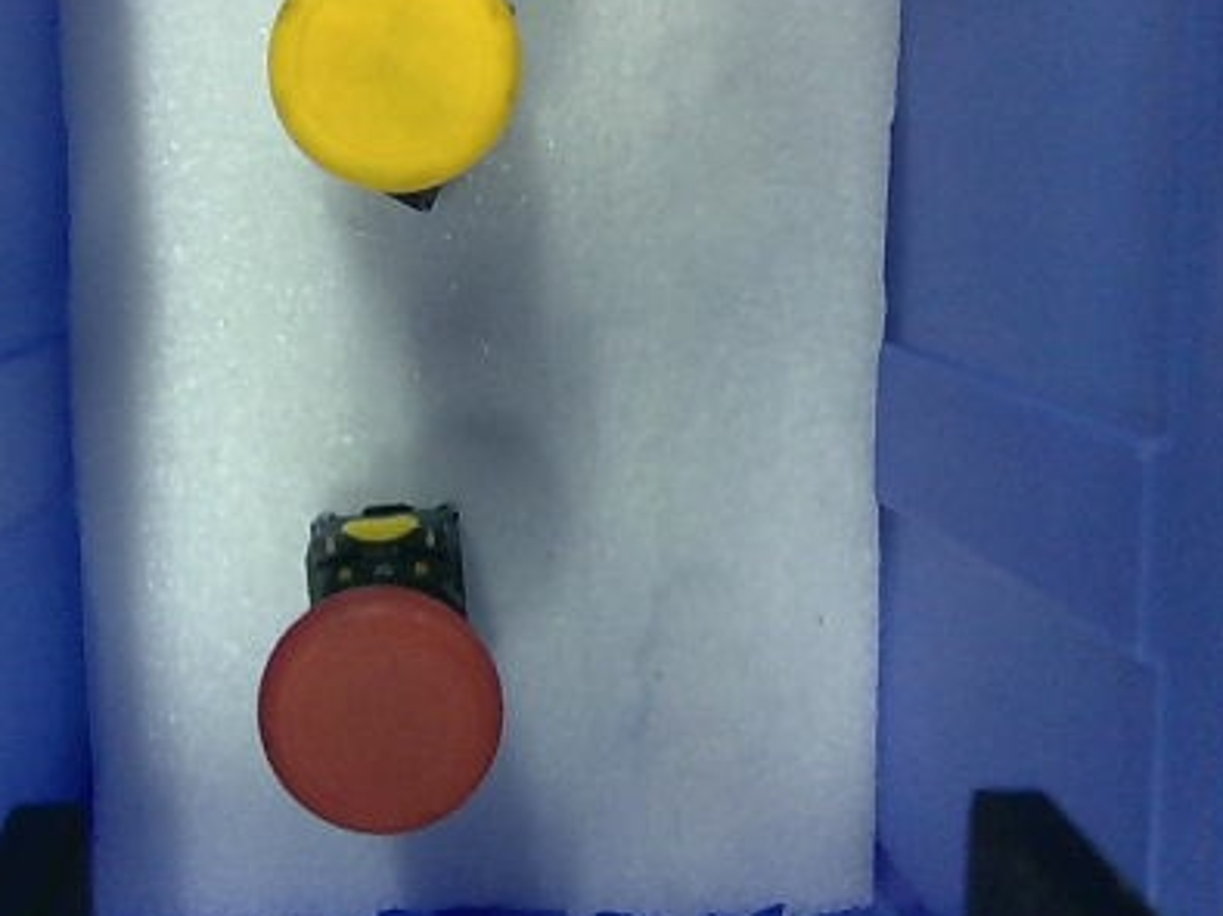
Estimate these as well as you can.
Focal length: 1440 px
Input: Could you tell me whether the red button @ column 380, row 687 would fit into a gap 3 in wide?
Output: Yes
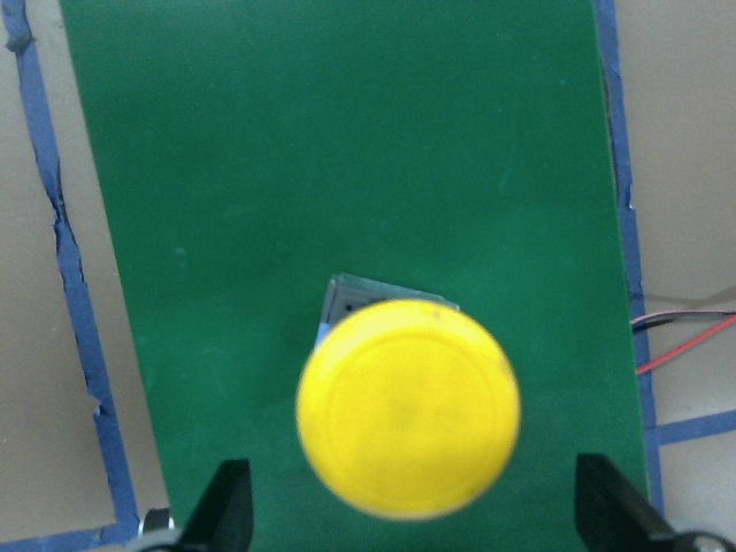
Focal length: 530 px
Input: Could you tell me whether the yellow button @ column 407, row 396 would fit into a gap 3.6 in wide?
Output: Yes
